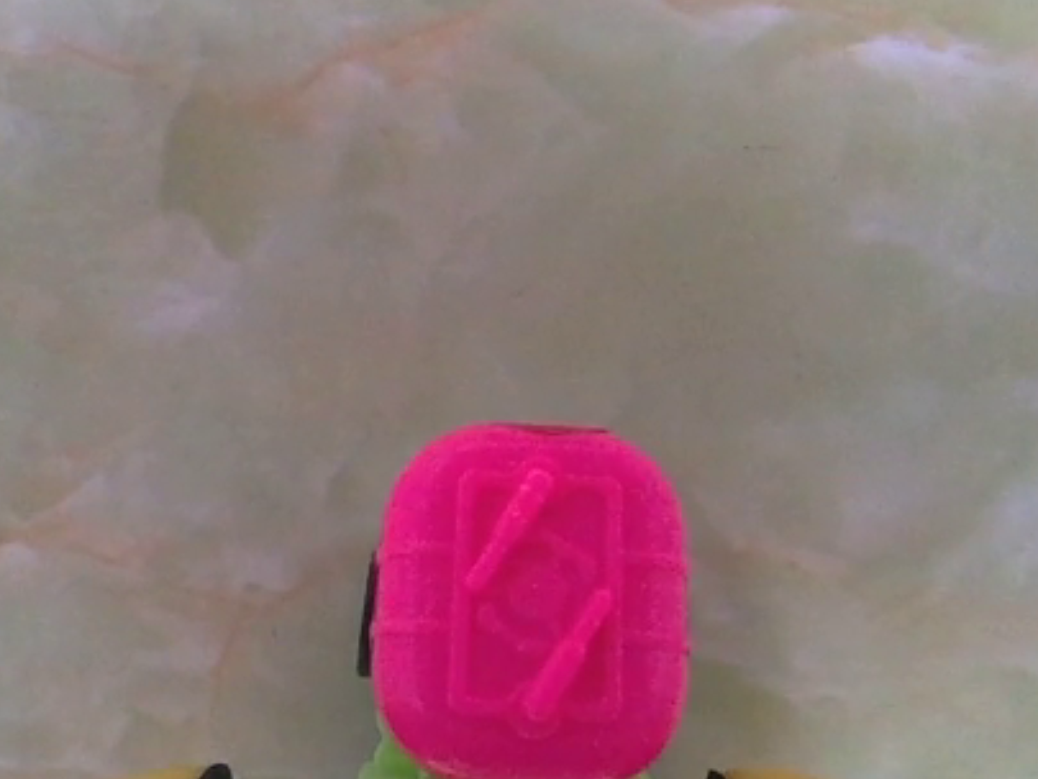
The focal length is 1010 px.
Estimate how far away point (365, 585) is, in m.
0.110
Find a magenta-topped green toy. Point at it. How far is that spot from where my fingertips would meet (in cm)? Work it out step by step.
Where the fingertips would meet: at (467, 755), depth ≈ 9.5 cm
Magenta-topped green toy: at (521, 639), depth ≈ 7.6 cm
Forward = object depth - fingertip depth = 7.6 - 9.5 = -1.9 cm
Right of the fingertips ≈ 0.4 cm
Down from the fingertips ≈ -1.5 cm
Distance = √(forward² + right² + down²) = √((-1.9)² + 0.4² + (-1.5)²) = 2.5 cm
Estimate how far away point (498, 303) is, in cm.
11.5
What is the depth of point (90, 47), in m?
0.119
